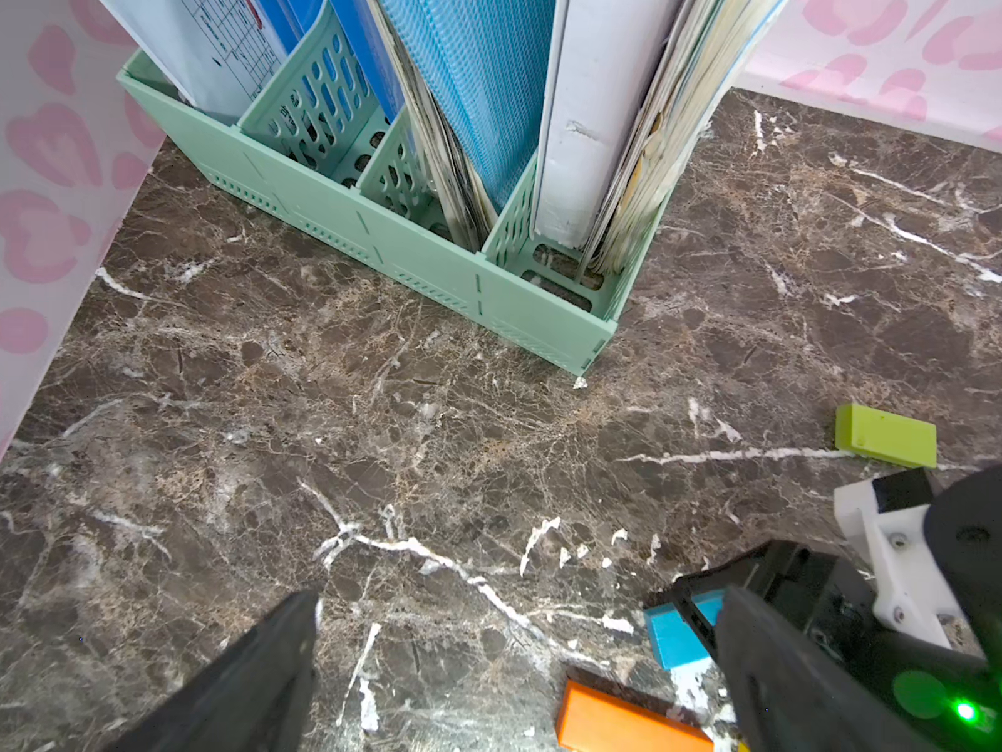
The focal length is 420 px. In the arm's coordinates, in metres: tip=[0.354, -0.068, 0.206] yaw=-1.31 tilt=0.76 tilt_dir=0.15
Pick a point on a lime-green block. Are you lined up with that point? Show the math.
Lime-green block: pixel (878, 434)
Spot straight below the gripper: (487, 545)
Offset right in the image ≈ 0.272 m
Offset up in the image ≈ 0.067 m
Image right, in the arm's axes = (cos(yaw), sin(yaw)) = (cos(-1.31), sin(-1.31)) = (0.258, -0.966)
Image up, in the arm's axes = (-sin(yaw), cos(yaw)) = (0.966, 0.258)
Move = offset right × image right + offset up × image up = 0.272 × (0.258, -0.966) + 0.067 × (0.966, 0.258) = (0.135, -0.245) m
Goal = tip + move = (0.354, -0.068) + (0.135, -0.245) = (0.489, -0.313) m
Distance to move = √(0.135² + (-0.245)²) = 0.280 m
Lined up (within 0.02 m)? 0.280 ≥ 0.02, so no
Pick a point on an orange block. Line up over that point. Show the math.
Orange block: pixel (603, 724)
Spot straight below the gripper: (487, 545)
Offset right in the image ≈ 0.070 m
Offset up in the image ≈ -0.093 m
Image right, in the arm's axes = (cos(yaw), sin(yaw)) = (cos(-1.31), sin(-1.31)) = (0.258, -0.966)
Image up, in the arm's axes = (-sin(yaw), cos(yaw)) = (0.966, 0.258)
Move = offset right × image right + offset up × image up = 0.070 × (0.258, -0.966) + (-0.093) × (0.966, 0.258) = (-0.072, -0.092) m
Goal = tip + move = (0.354, -0.068) + (-0.072, -0.092) = (0.282, -0.160) m
Distance to move = √((-0.072)² + (-0.092)²) = 0.117 m
Lined up to begin with (within 0.02 m)? 0.117 ≥ 0.02, so no
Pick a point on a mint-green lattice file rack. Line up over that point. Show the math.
Mint-green lattice file rack: pixel (374, 192)
Spot straight below the gripper: (487, 545)
Offset right in the image ≈ -0.073 m
Offset up in the image ≈ 0.194 m
Image right, in the arm's axes = (cos(yaw), sin(yaw)) = (cos(-1.31), sin(-1.31)) = (0.258, -0.966)
Image up, in the arm's axes = (-sin(yaw), cos(yaw)) = (0.966, 0.258)
Move = offset right × image right + offset up × image up = -0.073 × (0.258, -0.966) + 0.194 × (0.966, 0.258) = (0.169, 0.121) m
Goal = tip + move = (0.354, -0.068) + (0.169, 0.121) = (0.523, 0.053) m
Distance to move = √(0.169² + 0.121²) = 0.208 m
Lined up to begin with (within 0.02 m)? 0.208 ≥ 0.02, so no
